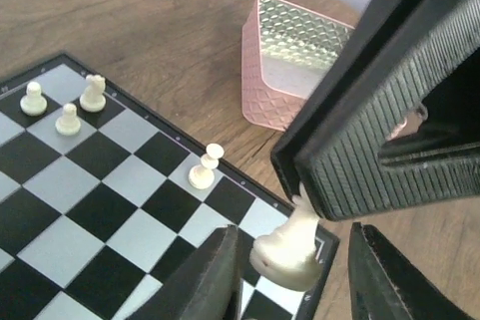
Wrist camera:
Determine if the end effector, advanced 8.1 inches along its pointing direction, would still be short of the black-and-silver checked board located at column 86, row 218. (Y/N)
N

does the gripper's pointing line pass within 1 inch of the pink tray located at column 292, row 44
(Y/N)
N

What lateral correction lines the TCP up with the white pawn located at column 33, row 104 in inches? A rough figure will do. Reply in plain English.
Estimate: 7 inches to the left.

Tell me the distance from the viewpoint to the pink tray. Give it in inches. A rough figure will do. Reply in plain English.
Maybe 21 inches.

